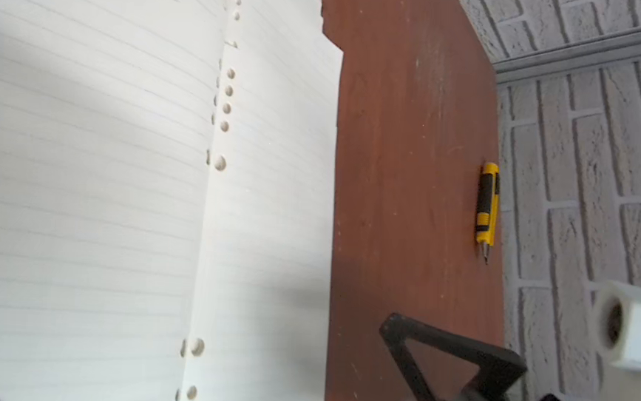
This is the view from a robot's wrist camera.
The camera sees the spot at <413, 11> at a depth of 57.9 cm.
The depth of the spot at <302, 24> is 35.9 cm.
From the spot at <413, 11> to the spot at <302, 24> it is 26.3 cm.
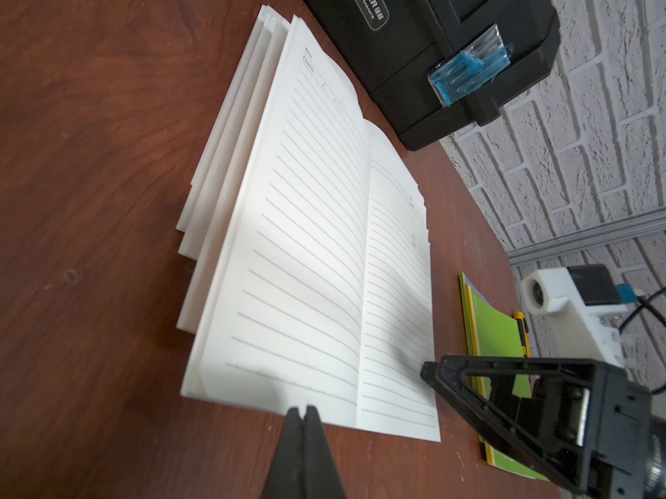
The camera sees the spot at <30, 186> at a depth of 9.3 cm.
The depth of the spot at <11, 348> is 7.8 cm.
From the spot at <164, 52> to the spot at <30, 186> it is 10.5 cm.
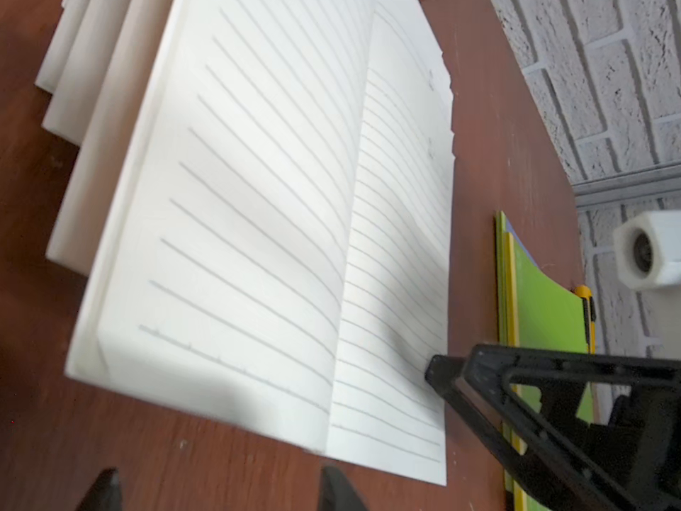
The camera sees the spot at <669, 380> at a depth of 21.6 cm.
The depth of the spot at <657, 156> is 88.4 cm.
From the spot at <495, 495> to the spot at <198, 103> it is 35.1 cm.
